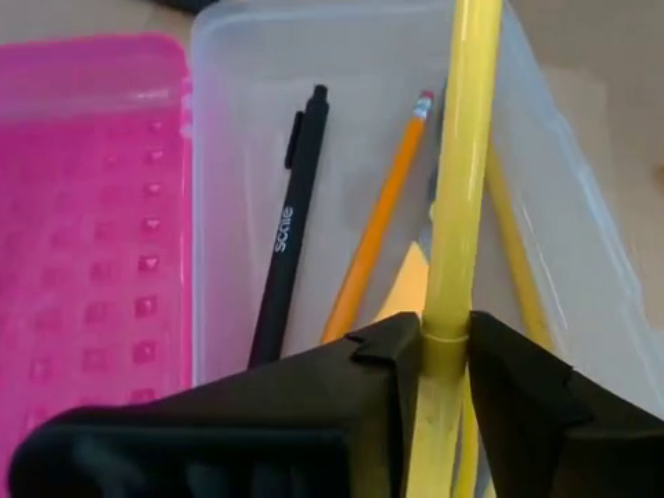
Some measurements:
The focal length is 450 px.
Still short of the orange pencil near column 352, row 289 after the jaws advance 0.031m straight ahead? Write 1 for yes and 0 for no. 1
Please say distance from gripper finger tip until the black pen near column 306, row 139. 0.110m.
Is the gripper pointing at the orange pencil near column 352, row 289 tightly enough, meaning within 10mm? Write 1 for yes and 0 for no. 0
